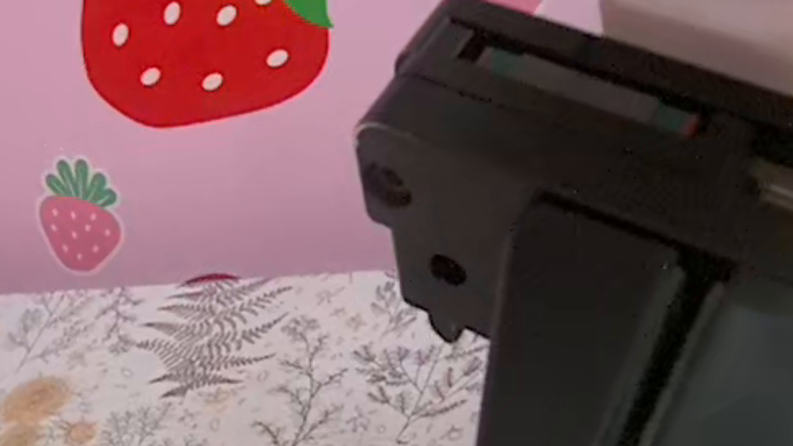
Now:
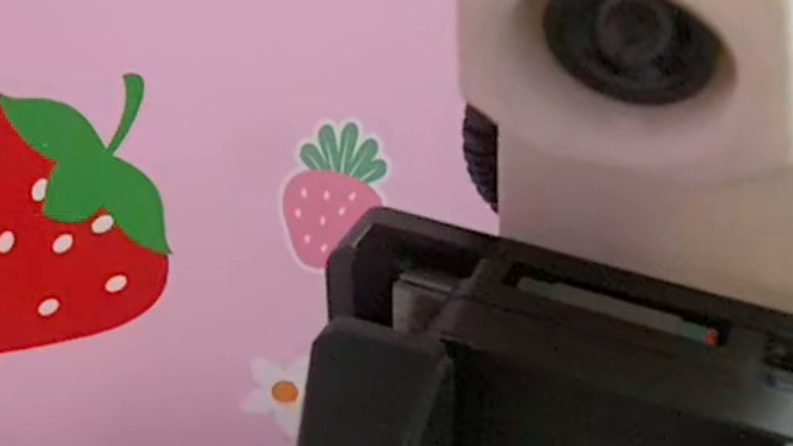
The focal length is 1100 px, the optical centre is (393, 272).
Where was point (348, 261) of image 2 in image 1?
moved
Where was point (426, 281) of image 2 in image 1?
moved
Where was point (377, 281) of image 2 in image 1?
moved
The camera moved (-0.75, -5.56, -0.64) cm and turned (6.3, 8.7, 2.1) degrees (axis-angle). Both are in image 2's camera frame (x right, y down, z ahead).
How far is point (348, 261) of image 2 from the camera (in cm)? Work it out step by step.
Match in image 1: it moved, so can't triangulate
Depth ≈ 17.8 cm
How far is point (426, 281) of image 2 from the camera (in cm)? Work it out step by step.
Match in image 1: it moved, so can't triangulate
Depth ≈ 17.5 cm
